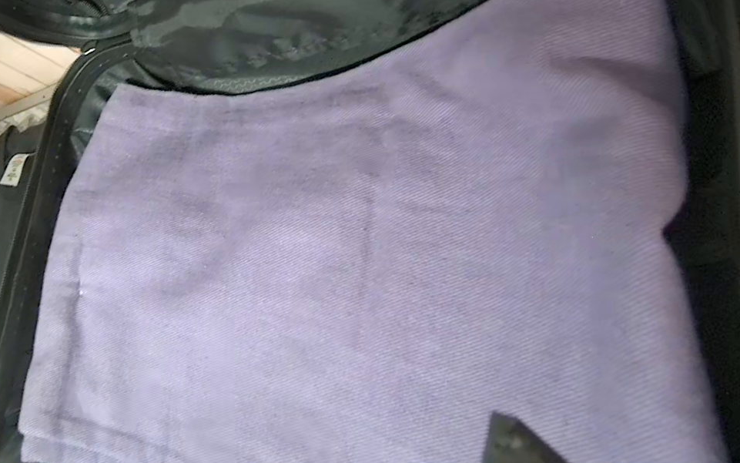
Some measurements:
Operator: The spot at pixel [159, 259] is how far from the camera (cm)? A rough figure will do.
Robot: About 30 cm from the camera.
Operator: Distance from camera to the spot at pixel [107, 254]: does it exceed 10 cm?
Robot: Yep
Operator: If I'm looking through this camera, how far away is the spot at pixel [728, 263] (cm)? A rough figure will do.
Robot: The spot at pixel [728, 263] sits about 18 cm away.
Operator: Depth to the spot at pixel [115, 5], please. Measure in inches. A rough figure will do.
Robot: It's roughly 12 in from the lens.
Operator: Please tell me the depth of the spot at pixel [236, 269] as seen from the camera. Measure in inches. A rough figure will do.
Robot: The depth is 11 in.
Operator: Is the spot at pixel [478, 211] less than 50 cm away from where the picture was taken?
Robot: Yep
